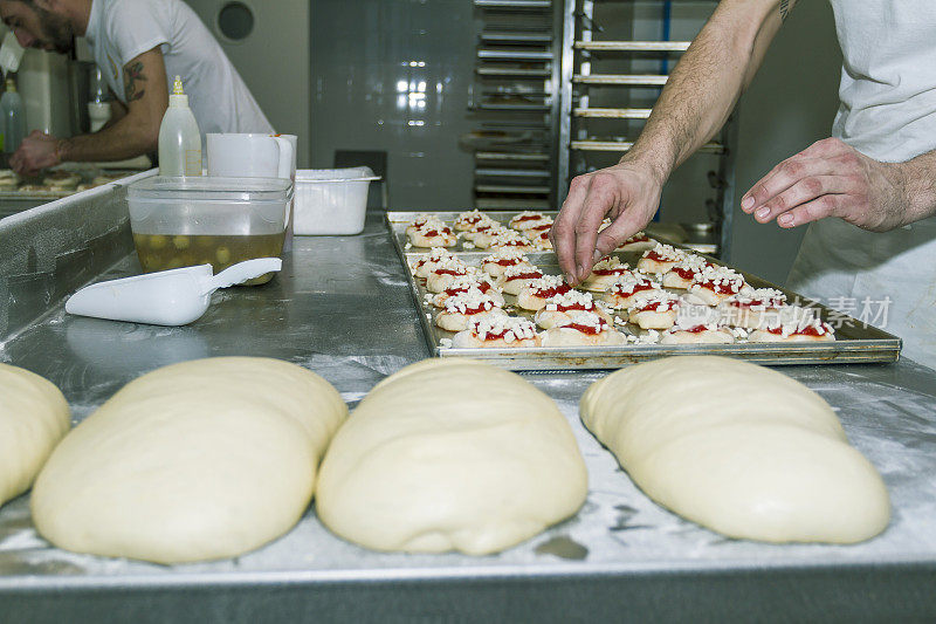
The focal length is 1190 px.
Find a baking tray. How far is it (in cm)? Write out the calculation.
Position in the image: (625, 355)
Opposite edges: (411, 292), (899, 355)
Size in the image = √((899 - 411)² + (355 - 292)²) = 492 px
True size ≈ 46.6 cm
Distance = focal length · true size / size in the image = 1190 · 46.6 / 492 = 112.7 cm
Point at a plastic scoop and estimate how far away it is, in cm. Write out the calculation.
Position in the image: (164, 293)
Opposite edges: (68, 312), (281, 267)
Size in the image = √((281 - 68)² + (312 - 267)²) = 218 px
True size ≈ 21.6 cm
Distance = focal length · true size / size in the image = 1190 · 21.6 / 218 = 117.9 cm
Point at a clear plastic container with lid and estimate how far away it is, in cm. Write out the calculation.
Position in the image: (207, 220)
Opposite edges: (130, 224), (288, 217)
Size in the image = √((288 - 130)² + (224 - 217)²) = 158 px
True size ≈ 17.5 cm
Distance = focal length · true size / size in the image = 1190 · 17.5 / 158 = 131.8 cm
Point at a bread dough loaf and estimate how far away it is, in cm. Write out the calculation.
Position in the image: (191, 463)
Opposite edges: (34, 519), (343, 406)
Size in the image = √((343 - 34)² + (519 - 406)²) = 329 px
True size ≈ 22.6 cm
Distance = focal length · true size / size in the image = 1190 · 22.6 / 329 = 81.7 cm
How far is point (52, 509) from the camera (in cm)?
81.0
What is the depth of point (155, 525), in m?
0.79
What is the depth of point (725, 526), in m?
0.82
